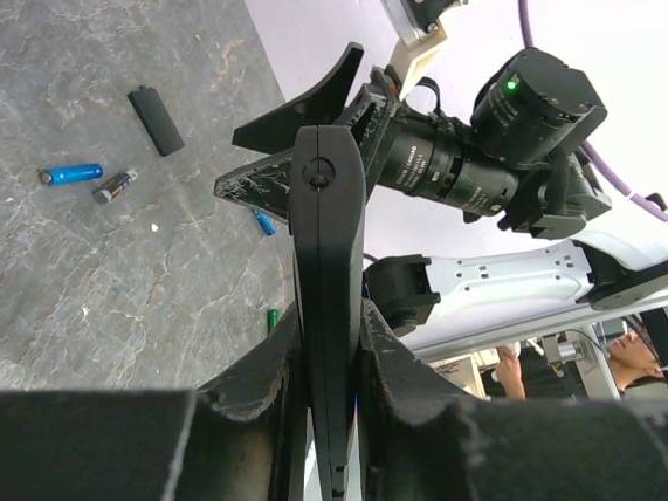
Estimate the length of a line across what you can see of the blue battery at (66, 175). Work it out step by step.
Actual size ≈ 4.0 cm
Endpoints: (40, 178), (102, 171)
Size in the image = sqrt((102 - 40)^2 + (178 - 171)^2) = 62 px
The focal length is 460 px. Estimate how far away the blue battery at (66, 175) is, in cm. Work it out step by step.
Distance from the camera = focal length * actual size / size in the image = 460 * 4.0 / 62 = 29.7 cm
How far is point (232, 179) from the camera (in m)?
0.290
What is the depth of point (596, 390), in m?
1.026
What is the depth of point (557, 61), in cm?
29.0
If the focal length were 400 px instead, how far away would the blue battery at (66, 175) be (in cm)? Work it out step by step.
Distance from the camera = focal length * actual size / size in the image = 400 * 4.0 / 62 = 25.8 cm
